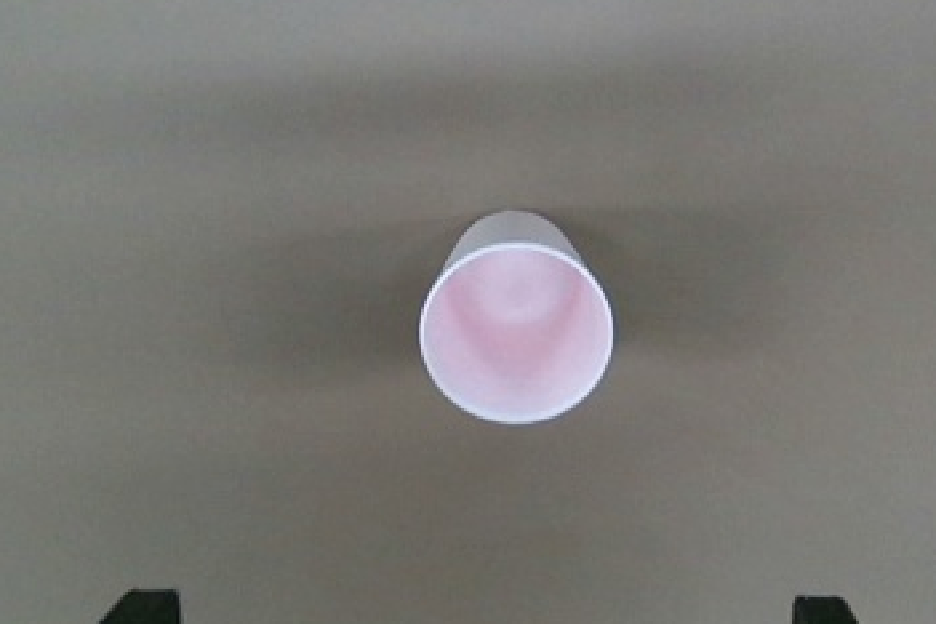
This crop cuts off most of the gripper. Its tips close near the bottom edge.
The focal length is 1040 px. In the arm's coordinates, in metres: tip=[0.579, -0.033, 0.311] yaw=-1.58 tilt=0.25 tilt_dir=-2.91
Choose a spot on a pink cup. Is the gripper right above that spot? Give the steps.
Pink cup: at (516, 318)
Going straight down, the gripper lands at: (489, 139)
Gap right in the picture ≈ 0.009 m
Gap up in the picture ≈ -0.086 m
Picture right, in the arm's axes = (cos(yaw), sin(yaw)) = (cos(-1.58), sin(-1.58)) = (-0.009, -1.000)
Picture up, in the arm's axes = (-sin(yaw), cos(yaw)) = (1.000, -0.009)
Move = gap right * picture right + gap up * picture up = 0.009 * (-0.009, -1.000) + (-0.086) * (1.000, -0.009) = (-0.086, -0.008) m
Goal = tip + move = (0.579, -0.033) + (-0.086, -0.008) = (0.493, -0.041) m
Length of the move = sqrt((-0.086)^2 + (-0.008)^2) = 0.086 m
Lined up (within 0.02 m)? 0.086 >= 0.02, so no
